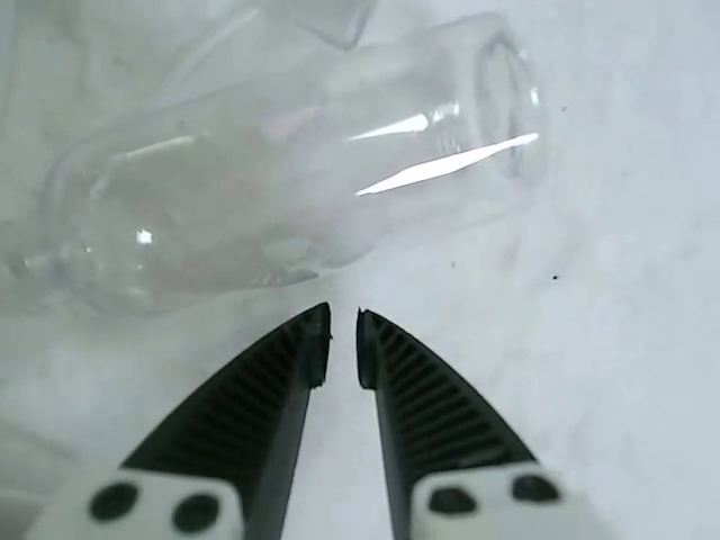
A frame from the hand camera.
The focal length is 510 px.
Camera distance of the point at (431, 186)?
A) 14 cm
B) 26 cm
A)

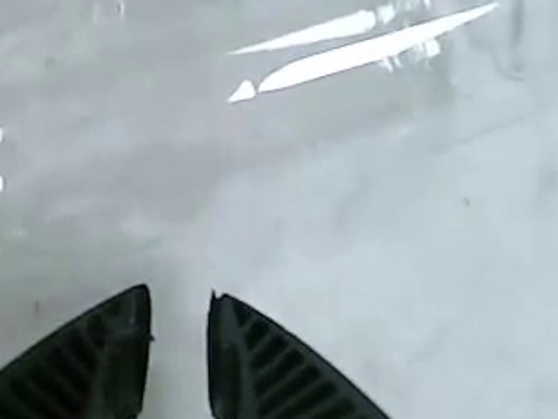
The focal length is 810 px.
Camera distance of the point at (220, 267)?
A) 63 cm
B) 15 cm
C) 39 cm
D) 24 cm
B)

